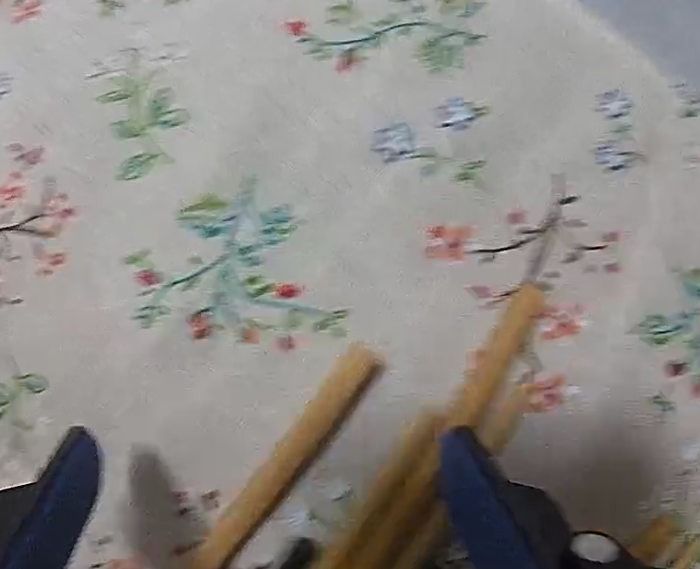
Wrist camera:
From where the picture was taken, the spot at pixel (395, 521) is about 13 cm away.
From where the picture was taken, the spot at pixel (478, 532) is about 9 cm away.
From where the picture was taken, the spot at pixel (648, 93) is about 14 cm away.
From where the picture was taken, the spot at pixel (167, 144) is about 14 cm away.
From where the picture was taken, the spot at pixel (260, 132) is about 14 cm away.
